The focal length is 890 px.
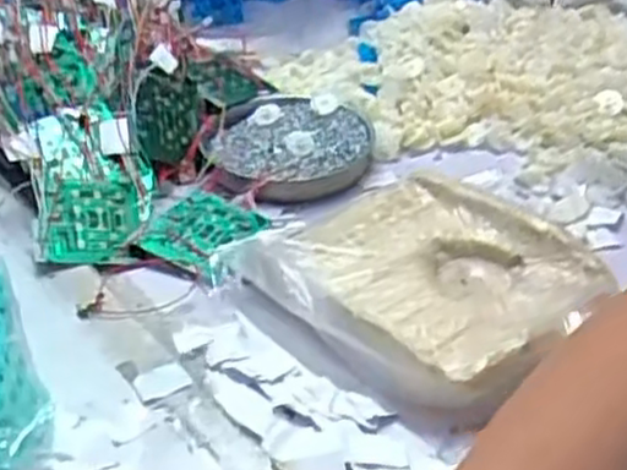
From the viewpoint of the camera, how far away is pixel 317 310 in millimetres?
512

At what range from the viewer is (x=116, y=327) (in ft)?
1.75

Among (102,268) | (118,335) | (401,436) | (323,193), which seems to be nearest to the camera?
(401,436)

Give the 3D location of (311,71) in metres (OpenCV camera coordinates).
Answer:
(-0.002, -0.151, 0.825)

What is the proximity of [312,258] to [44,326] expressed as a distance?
0.17m

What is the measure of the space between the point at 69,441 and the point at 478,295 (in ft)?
0.83

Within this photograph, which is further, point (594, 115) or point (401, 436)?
point (594, 115)

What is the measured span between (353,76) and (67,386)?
411 millimetres

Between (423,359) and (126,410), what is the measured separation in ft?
0.54

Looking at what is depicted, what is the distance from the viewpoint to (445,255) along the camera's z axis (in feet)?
1.91

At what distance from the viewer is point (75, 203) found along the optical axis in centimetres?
61.5

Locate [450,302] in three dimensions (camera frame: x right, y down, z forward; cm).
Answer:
(8.1, 4.0, 52.8)

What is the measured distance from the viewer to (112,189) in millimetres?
634

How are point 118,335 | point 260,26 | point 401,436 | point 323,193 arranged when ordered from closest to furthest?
point 401,436 → point 118,335 → point 323,193 → point 260,26

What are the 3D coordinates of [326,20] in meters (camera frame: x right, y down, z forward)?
(0.013, -0.227, 0.949)

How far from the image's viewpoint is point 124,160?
65.1 centimetres

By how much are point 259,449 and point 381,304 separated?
0.12 metres

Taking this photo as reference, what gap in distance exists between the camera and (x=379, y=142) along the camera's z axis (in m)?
0.71

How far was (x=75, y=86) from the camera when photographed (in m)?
0.68

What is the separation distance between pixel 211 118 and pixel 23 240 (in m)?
0.20

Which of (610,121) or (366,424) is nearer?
(366,424)

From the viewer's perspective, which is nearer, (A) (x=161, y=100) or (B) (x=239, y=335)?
(B) (x=239, y=335)

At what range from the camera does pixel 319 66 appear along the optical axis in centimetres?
83.6
